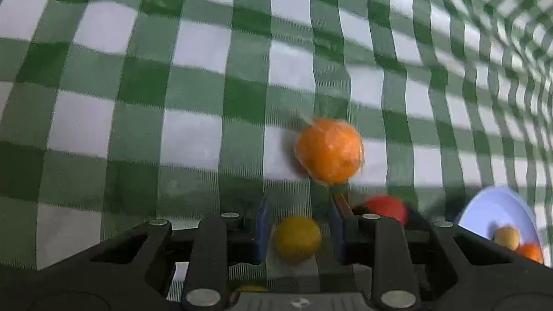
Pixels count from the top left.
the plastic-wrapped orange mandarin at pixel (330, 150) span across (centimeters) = 3.6
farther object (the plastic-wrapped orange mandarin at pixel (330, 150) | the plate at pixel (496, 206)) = plate
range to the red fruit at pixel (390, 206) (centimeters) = 18.7
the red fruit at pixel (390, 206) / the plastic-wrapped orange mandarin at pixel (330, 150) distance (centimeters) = 5.1
